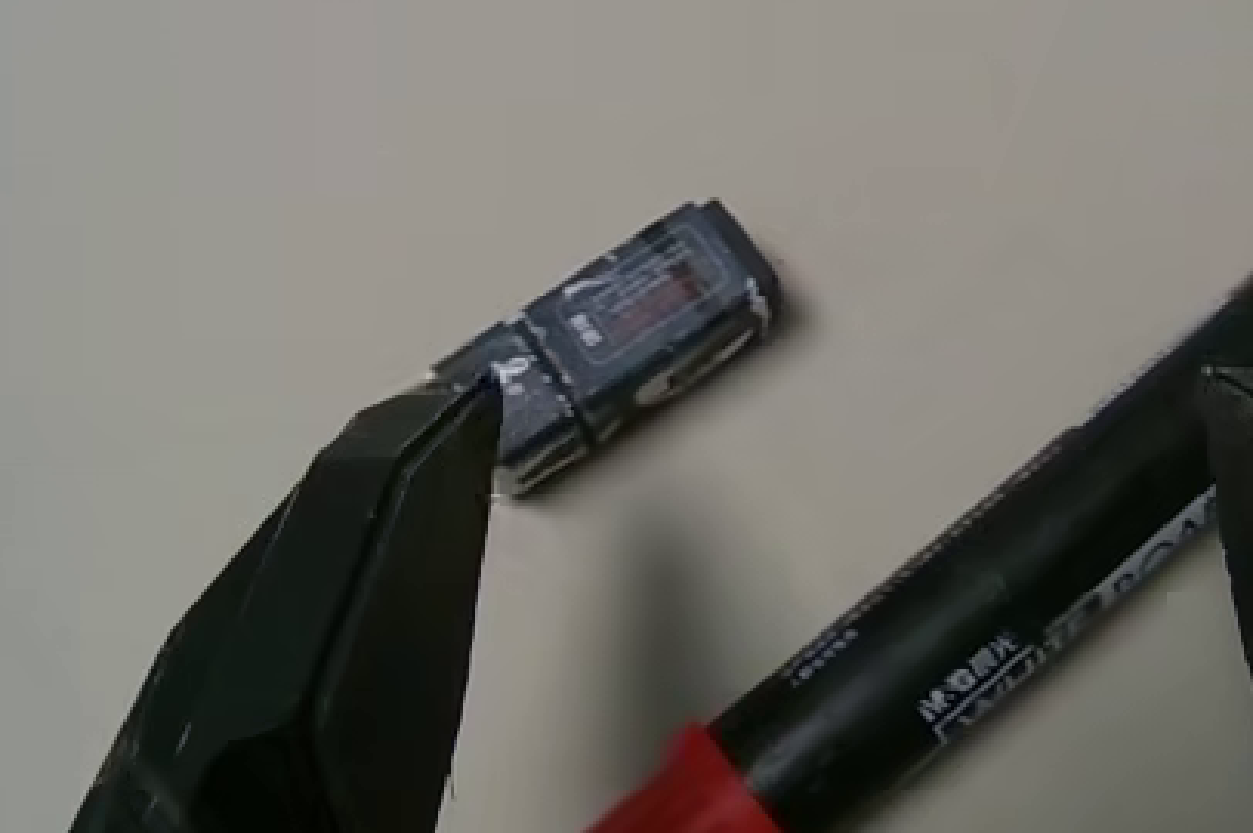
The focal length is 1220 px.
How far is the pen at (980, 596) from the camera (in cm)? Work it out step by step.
Physical size ≈ 1.8 cm
Edges: (935, 540), (1040, 670)
Size in pixels = sqrt((1040 - 935)^2 + (670 - 540)^2) = 167 px
Depth = focal length * physical size / size in pixels = 1220 * 1.8 / 167 = 13.1 cm
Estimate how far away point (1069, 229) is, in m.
0.155
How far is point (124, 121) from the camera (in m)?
0.170
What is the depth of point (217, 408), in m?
0.154
